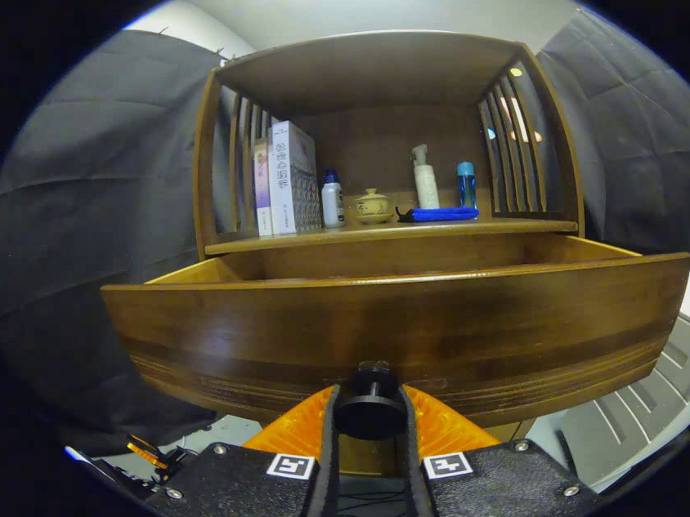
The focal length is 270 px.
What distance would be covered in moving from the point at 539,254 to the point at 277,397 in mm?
397

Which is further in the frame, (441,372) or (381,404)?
(441,372)

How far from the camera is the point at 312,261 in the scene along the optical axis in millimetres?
435

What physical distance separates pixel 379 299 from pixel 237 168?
44.3 centimetres

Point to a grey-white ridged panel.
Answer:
(664,387)

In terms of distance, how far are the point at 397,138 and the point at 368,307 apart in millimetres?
614

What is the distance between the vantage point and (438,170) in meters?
0.605

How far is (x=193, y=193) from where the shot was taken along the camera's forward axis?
1.126ft

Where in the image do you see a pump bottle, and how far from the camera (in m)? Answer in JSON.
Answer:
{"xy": [424, 179], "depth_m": 0.534}

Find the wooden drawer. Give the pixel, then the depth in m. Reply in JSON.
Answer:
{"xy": [394, 330], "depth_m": 0.142}

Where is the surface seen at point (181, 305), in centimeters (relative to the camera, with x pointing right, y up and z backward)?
(-12.2, -3.7, -16.9)

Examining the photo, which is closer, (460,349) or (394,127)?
(460,349)

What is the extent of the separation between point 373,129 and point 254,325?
0.640 meters

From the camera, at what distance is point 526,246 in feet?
1.189

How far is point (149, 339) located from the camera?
0.614 ft

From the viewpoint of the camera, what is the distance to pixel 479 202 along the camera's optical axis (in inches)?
23.60

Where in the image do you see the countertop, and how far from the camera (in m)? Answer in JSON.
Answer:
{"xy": [402, 230], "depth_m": 0.307}

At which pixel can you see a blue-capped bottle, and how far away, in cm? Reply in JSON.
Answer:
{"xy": [466, 184], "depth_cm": 51.1}

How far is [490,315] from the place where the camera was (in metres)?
0.130

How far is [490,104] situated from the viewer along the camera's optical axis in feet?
1.481

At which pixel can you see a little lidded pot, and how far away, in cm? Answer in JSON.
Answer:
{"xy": [373, 206], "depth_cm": 52.6}

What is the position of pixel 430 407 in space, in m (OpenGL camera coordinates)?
(0.039, -0.080, -0.102)

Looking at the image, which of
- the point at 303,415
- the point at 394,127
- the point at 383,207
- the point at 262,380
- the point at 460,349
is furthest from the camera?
the point at 394,127
